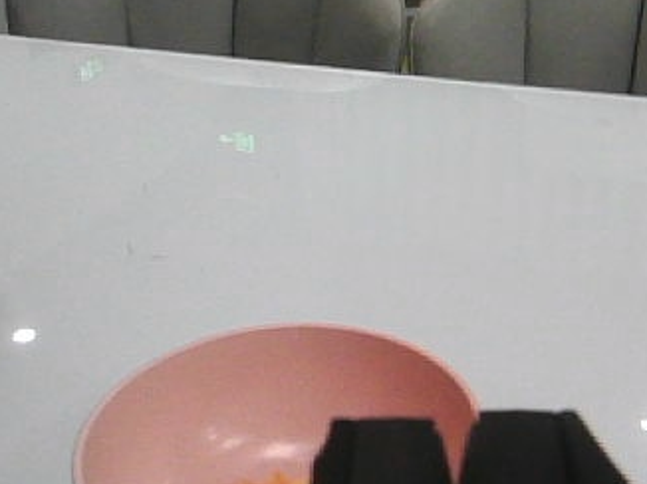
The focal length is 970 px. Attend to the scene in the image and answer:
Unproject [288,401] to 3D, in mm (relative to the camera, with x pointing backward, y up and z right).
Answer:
(-412, -66, -14)

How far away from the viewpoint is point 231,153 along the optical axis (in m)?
0.730

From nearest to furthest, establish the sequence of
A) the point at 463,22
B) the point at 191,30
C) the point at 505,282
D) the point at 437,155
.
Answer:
the point at 505,282 < the point at 437,155 < the point at 463,22 < the point at 191,30

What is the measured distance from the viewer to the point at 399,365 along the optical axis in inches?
14.93

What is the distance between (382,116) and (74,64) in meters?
0.314

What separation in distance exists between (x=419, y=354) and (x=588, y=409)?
0.108 metres

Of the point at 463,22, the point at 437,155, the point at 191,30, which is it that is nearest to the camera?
the point at 437,155

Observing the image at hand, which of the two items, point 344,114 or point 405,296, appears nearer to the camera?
point 405,296

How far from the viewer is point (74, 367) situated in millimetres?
481

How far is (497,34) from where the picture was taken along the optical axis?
3.612 ft

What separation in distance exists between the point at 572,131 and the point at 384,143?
6.03 inches

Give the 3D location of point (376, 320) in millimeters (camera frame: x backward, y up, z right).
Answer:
(-512, -41, 28)

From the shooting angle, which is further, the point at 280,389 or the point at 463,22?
the point at 463,22

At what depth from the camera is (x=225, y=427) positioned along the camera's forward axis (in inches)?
15.93

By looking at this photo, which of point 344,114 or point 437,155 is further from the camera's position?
point 344,114

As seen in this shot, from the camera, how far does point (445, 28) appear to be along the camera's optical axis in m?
1.078

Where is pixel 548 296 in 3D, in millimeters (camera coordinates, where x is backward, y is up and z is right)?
(-527, -30, 123)

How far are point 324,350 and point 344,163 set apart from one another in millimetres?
320

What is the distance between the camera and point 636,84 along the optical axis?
111.2cm

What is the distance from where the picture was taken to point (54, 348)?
1.635 ft

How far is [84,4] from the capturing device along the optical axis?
1.224 meters

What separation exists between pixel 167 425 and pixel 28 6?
91.8cm

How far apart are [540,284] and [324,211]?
0.161 m
